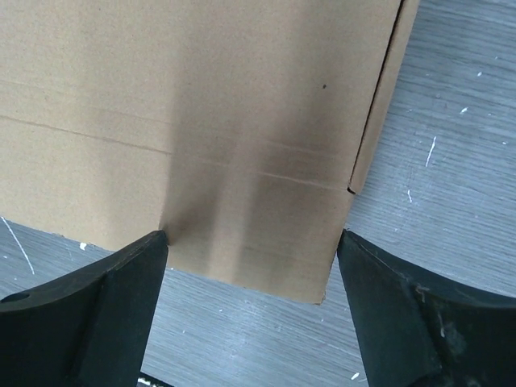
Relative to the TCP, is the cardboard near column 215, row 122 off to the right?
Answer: Nope
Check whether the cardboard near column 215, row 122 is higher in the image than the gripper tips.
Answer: Yep
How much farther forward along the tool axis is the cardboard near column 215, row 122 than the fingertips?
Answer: ~2.2 centimetres
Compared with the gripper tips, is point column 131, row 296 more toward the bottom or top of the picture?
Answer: Bottom
